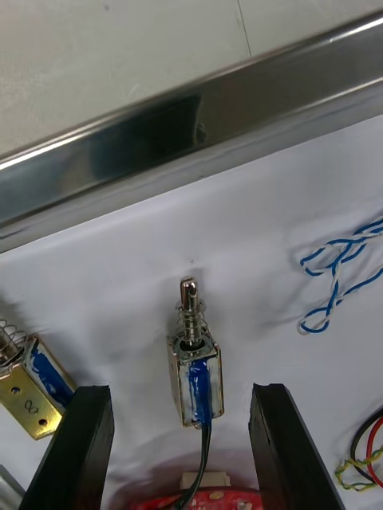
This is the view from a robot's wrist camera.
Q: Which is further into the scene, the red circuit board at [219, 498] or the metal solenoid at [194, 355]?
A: the red circuit board
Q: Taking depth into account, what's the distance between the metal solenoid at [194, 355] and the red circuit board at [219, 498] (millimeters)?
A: 73 millimeters
